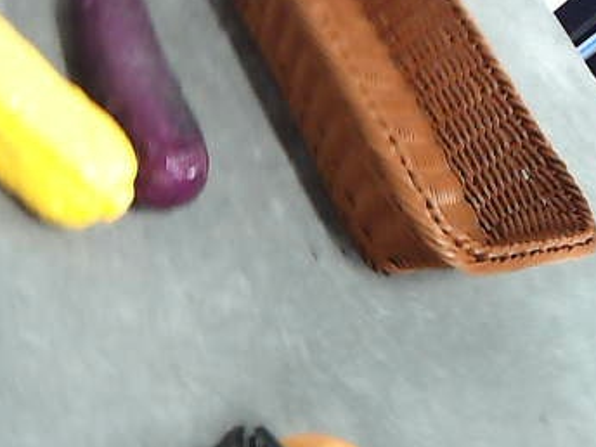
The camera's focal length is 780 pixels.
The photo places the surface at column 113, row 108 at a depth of 322 mm.
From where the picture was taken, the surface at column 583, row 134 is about 789 mm away.
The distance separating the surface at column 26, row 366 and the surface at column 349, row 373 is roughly 159 mm.
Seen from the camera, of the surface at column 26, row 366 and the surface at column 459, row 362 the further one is the surface at column 459, row 362.
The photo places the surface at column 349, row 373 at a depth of 364 mm.
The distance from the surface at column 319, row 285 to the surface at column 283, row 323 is 40 mm.
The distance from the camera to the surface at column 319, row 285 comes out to 388 mm.
